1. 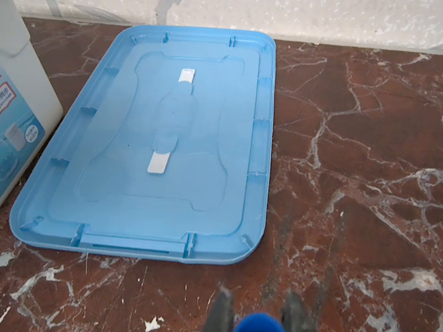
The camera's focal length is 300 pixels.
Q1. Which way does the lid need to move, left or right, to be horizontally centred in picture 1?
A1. right

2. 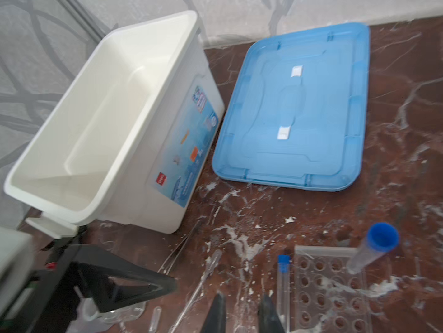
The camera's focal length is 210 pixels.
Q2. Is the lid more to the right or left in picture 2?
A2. right

